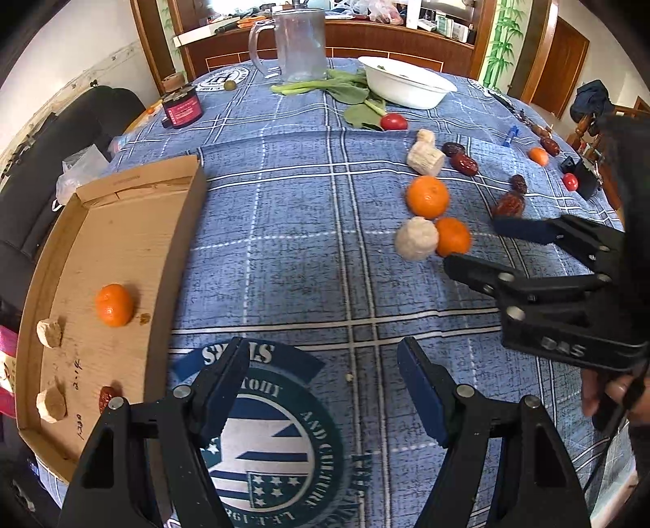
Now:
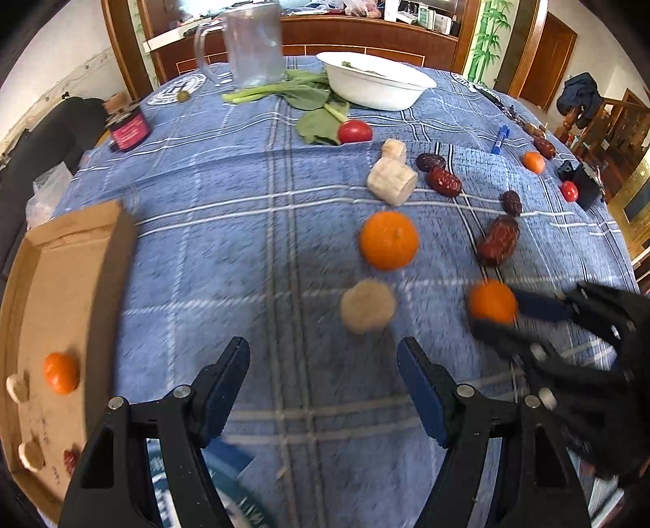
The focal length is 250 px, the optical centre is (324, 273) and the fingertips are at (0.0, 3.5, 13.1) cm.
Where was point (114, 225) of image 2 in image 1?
[193, 176]
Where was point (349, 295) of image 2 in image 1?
[400, 234]
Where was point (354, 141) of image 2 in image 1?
[394, 129]
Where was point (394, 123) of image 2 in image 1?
[422, 119]
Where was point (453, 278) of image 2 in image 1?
[475, 231]
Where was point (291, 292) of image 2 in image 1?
[356, 230]
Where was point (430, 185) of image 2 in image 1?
[453, 166]
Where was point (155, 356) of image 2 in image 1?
[231, 280]
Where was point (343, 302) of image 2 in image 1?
[396, 239]
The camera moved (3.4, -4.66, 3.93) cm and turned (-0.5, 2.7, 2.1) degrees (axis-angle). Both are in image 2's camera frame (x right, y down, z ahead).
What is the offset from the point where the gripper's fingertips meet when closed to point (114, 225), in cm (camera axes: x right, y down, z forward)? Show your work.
In image 1: (193, 176)
Lens distortion: too large to triangulate
Depth by eye ≈ 13.4 cm
Right of the camera ≈ -15.5 cm
Down from the camera ≈ -3.5 cm
Offset = (right, down, depth) − fingertips = (-15.5, -3.5, 13.4) − (0.0, 3.5, 13.1) = (-15.5, -7.0, 0.3) cm
Between the fingers? no
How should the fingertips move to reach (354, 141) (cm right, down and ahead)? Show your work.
In image 1: (394, 129)
Lens distortion: too large to triangulate
Depth by eye ≈ 20.0 cm
Right of the camera ≈ 2.7 cm
Down from the camera ≈ -11.8 cm
Offset = (right, down, depth) − fingertips = (2.7, -11.8, 20.0) − (0.0, 3.5, 13.1) = (2.7, -15.3, 6.9) cm
Between the fingers? no
